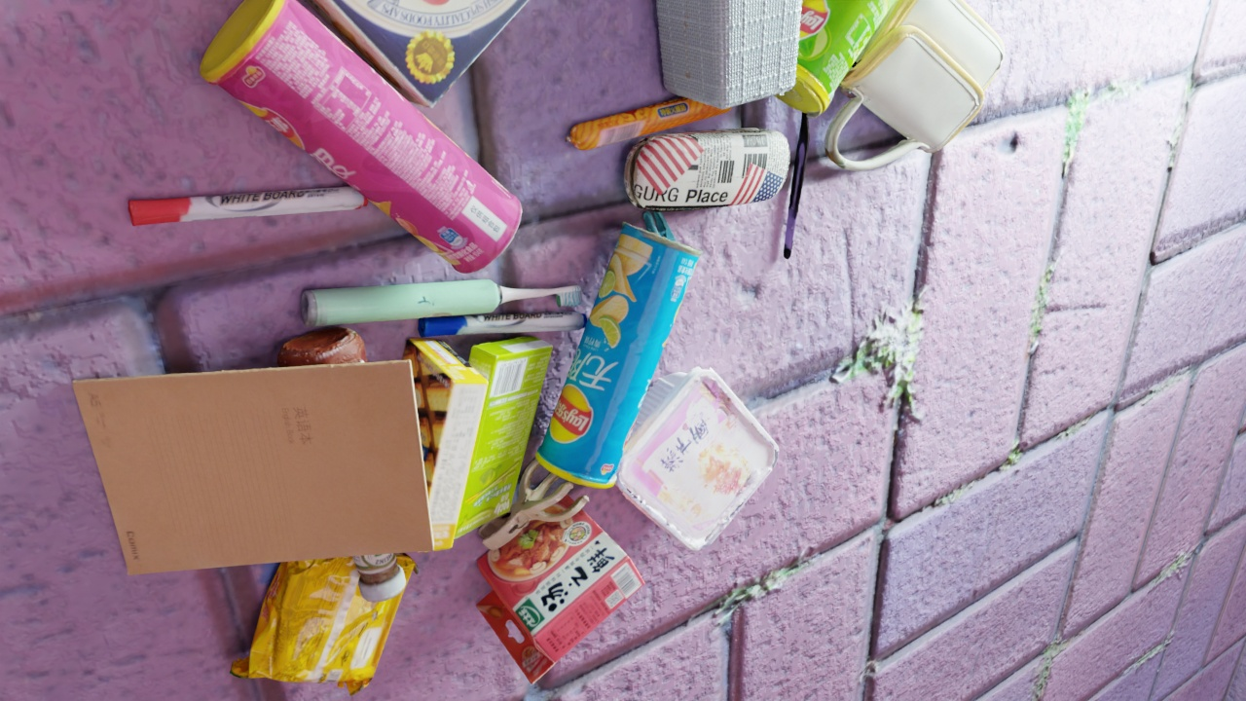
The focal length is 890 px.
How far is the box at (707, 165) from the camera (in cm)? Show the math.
Edge pixels: (624, 175), (789, 164)
True size across the line of sight ~ 13.9 cm
Size in the image = sqrt((789 - 624)**2 + (175 - 164)**2) = 165 px
Depth = focal length * true size / size in the image = 890 * 13.9 / 165 = 75.0 cm
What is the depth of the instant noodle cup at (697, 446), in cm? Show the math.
Edge pixels: (736, 395), (641, 511)
True size across the line of sight ~ 14.3 cm
Size in the image = sqrt((736 - 641)**2 + (511 - 395)**2) = 150 px
Depth = focal length * true size / size in the image = 890 * 14.3 / 150 = 84.8 cm
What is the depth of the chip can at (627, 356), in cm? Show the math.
Edge pixels: (662, 235), (568, 482)
True size across the line of sight ~ 21.8 cm
Size in the image = sqrt((662 - 568)**2 + (482 - 235)**2) = 264 px
Depth = focal length * true size / size in the image = 890 * 21.8 / 264 = 73.5 cm
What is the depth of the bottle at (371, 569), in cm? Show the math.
Edge pixels: (307, 332), (402, 592)
True size across the line of sight ~ 20.1 cm
Size in the image = sqrt((402 - 307)**2 + (592 - 332)**2) = 277 px
Depth = focal length * true size / size in the image = 890 * 20.1 / 277 = 64.6 cm
